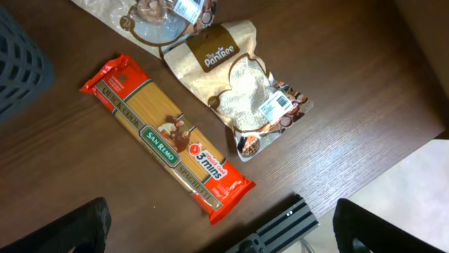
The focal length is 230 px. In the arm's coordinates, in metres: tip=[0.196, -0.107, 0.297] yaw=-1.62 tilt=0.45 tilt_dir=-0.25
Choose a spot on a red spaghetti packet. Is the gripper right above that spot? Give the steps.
Red spaghetti packet: at (122, 86)
Where the gripper would land: (206, 149)
Offset right in the image ≈ -0.133 m
Offset up in the image ≈ 0.100 m
Image right, in the arm's axes = (cos(yaw), sin(yaw)) = (cos(-1.62), sin(-1.62)) = (-0.049, -0.999)
Image up, in the arm's axes = (-sin(yaw), cos(yaw)) = (0.999, -0.049)
Move = offset right · image right + offset up · image up = -0.133 · (-0.049, -0.999) + 0.100 · (0.999, -0.049) = (0.106, 0.128) m
Goal = tip + move = (0.196, -0.107) + (0.106, 0.128) = (0.302, 0.021) m
Length of the move = √(0.106² + 0.128²) = 0.166 m
Lined up (within 0.02 m)? 0.166 ≥ 0.02, so no
